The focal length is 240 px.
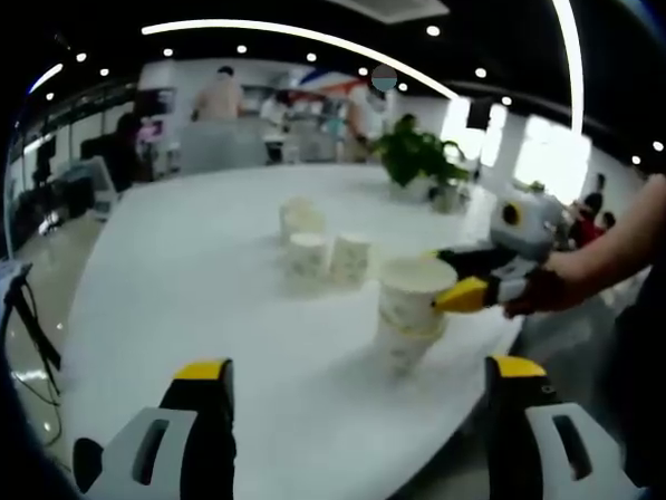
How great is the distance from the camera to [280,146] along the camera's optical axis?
2.613 metres

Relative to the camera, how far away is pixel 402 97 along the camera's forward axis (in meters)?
5.625

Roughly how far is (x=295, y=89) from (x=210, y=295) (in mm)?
5519

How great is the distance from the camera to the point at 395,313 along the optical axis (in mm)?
193

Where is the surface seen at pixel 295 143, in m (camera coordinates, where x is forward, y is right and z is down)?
(2.598, -0.466, -1.258)

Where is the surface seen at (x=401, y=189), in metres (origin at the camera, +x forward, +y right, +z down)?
(0.877, 0.261, -0.238)

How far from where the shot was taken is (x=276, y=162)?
2722 mm

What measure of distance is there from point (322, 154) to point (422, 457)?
2.970m

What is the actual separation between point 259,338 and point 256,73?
543.7 cm

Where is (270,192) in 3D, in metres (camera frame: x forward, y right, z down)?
(0.761, -0.210, -0.192)

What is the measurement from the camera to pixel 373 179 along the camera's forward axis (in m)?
1.139

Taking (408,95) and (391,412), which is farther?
(408,95)

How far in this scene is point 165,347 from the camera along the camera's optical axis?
22.7 centimetres

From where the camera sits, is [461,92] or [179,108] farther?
[461,92]

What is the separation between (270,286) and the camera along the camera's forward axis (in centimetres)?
36.1

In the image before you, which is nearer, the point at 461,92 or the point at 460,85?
the point at 460,85

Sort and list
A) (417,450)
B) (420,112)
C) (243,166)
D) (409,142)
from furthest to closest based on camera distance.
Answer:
1. (420,112)
2. (243,166)
3. (409,142)
4. (417,450)

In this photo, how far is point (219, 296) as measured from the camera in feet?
1.063

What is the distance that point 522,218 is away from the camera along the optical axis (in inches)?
7.52

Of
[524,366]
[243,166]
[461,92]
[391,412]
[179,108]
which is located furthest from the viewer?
[461,92]

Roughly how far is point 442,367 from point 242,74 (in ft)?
17.998

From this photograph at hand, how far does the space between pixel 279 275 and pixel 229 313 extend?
113mm

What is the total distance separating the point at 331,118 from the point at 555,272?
209.41 inches
